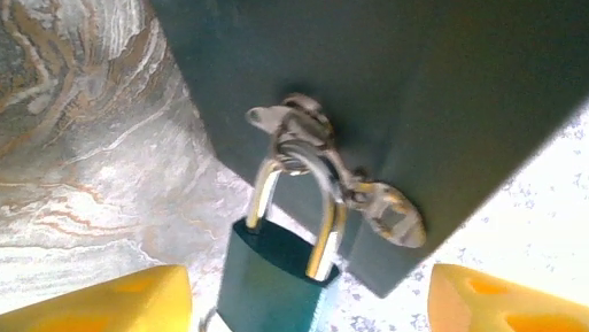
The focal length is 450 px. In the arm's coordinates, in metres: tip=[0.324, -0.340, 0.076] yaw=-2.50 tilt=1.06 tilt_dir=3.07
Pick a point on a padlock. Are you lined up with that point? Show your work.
Padlock: pixel (277, 286)
Spot straight below the gripper: (302, 285)
Gap right in the image ≈ -0.003 m
Gap up in the image ≈ 0.000 m
Image right, in the arm's axes = (cos(yaw), sin(yaw)) = (cos(-2.50), sin(-2.50)) = (-0.801, -0.598)
Image up, in the arm's axes = (-sin(yaw), cos(yaw)) = (0.598, -0.801)
Move = gap right × image right + gap up × image up = -0.003 × (-0.801, -0.598) + 0.000 × (0.598, -0.801) = (0.002, 0.002) m
Goal = tip + move = (0.324, -0.340) + (0.002, 0.002) = (0.326, -0.338) m
Distance to move = √(0.002² + 0.002²) = 0.003 m
Lined up (within 0.02 m)? 0.003 < 0.02, so yes
